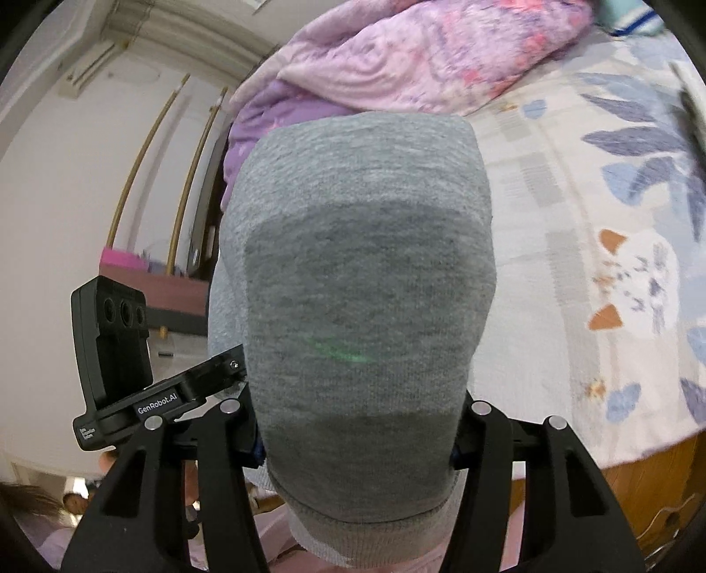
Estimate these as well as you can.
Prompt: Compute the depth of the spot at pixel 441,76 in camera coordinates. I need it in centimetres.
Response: 45.2 centimetres

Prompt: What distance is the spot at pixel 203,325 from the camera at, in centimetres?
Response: 171.2 centimetres

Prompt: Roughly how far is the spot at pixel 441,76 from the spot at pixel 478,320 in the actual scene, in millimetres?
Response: 647 millimetres

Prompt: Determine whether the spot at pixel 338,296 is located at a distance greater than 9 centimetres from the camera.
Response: no

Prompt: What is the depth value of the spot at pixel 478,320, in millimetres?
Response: 71 millimetres

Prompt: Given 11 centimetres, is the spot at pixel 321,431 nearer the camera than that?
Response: yes

